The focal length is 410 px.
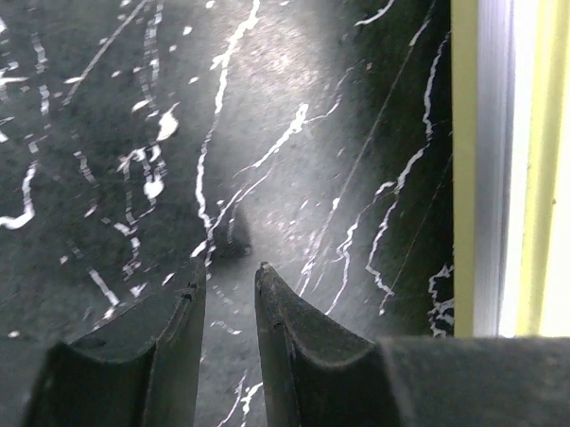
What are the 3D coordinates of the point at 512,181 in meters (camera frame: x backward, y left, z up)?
(-0.100, -0.052, 0.007)

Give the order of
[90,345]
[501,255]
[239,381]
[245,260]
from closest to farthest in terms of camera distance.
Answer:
[90,345]
[501,255]
[245,260]
[239,381]

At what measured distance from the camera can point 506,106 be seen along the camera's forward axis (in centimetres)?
9.6

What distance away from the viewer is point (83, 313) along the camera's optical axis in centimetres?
15.0

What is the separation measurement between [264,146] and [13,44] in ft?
0.278

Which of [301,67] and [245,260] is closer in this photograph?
[301,67]

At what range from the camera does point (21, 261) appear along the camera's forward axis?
13.6 cm

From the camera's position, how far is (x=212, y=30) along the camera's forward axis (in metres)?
0.128

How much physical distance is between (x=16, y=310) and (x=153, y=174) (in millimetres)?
75

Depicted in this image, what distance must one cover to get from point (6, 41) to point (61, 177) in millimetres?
44

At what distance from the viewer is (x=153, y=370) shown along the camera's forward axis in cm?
6.0

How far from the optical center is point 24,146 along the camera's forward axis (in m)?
0.124

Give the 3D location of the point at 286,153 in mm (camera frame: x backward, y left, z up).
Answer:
(-149, 0, 22)

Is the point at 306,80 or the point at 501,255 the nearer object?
the point at 501,255

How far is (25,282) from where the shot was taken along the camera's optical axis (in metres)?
0.140

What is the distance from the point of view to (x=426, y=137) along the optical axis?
0.161m

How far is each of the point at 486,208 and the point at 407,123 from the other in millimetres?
57

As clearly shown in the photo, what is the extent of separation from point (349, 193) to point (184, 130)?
67 millimetres

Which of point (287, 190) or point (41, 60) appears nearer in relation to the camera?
point (41, 60)

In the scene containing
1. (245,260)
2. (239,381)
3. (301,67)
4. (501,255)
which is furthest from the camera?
(239,381)

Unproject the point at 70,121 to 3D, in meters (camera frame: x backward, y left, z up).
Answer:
(-0.125, 0.069, 0.030)

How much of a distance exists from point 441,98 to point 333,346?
0.382 ft

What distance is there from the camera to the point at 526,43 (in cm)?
8.8
